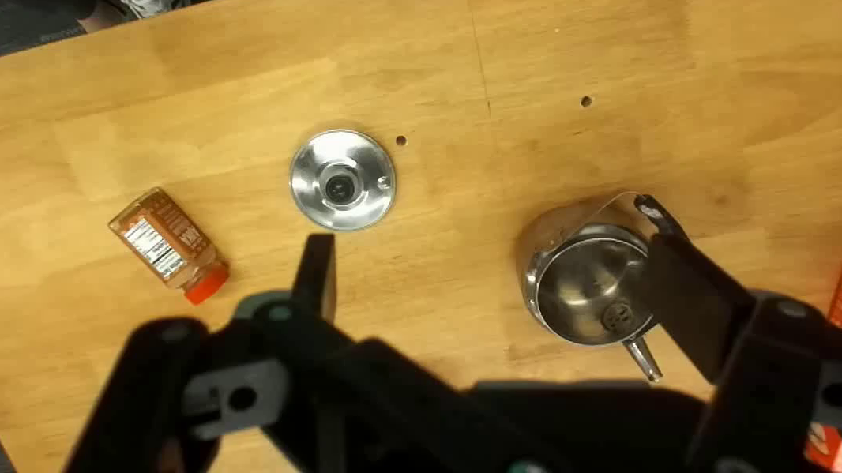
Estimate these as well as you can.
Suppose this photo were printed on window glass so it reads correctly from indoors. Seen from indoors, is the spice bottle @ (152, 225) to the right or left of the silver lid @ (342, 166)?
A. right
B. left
B. left
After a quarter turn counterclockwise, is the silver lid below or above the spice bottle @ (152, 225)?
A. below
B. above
B. above
